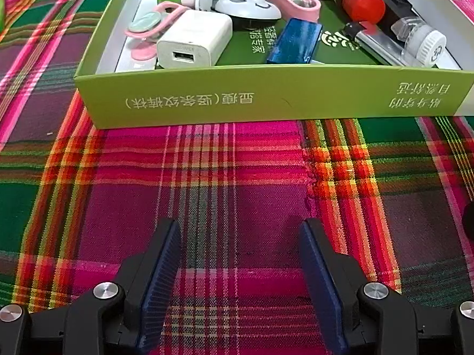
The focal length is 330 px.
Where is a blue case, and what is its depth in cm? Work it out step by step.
Pixel: (296, 43)
Edges: (277, 37), (313, 50)
Span in pixels = sqrt((313 - 277)**2 + (50 - 37)**2) = 38 px
Physical span ~ 2.2 cm
Distance = focal length * physical span / span in pixels = 330 * 2.2 / 38 = 19.1 cm
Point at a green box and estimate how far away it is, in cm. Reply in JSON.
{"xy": [260, 91], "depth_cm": 14.6}
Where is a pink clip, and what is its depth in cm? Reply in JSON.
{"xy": [293, 4], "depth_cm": 20.4}
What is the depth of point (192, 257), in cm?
12.0
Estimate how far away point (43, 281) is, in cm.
11.0
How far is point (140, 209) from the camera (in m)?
0.133
